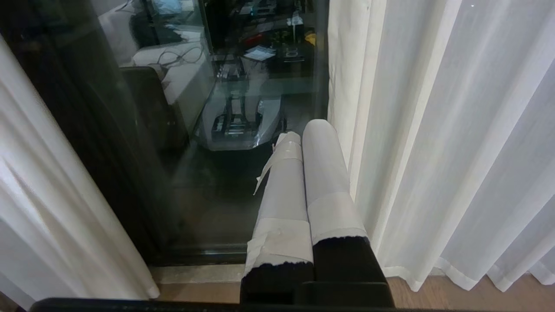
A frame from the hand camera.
Q: Identify whichever of the spot at pixel x=505, y=272 and the spot at pixel x=431, y=24 lies farther from the camera. Reply in plain English.
A: The spot at pixel x=505, y=272 is more distant.
Q: how far away is the spot at pixel x=469, y=151 from the camera in this shot
Measure in cm. Reply in plain English.
A: About 66.2 cm from the camera.
Q: How far off is the spot at pixel x=16, y=119 from whoever took this picture (cm)? Reply in plain English.
A: It's roughly 52.1 cm from the lens.
Q: Could you work out the distance between the spot at pixel x=540, y=200 and the spot at pixel x=16, y=119 (cm)? Reply in plain English.
A: Around 122.5 cm, point to point.
Q: Taking depth into account, what's the distance between the spot at pixel x=431, y=24 and the spot at pixel x=366, y=28 (cm)? Reply in plain English.
A: That's roughly 13.1 cm.
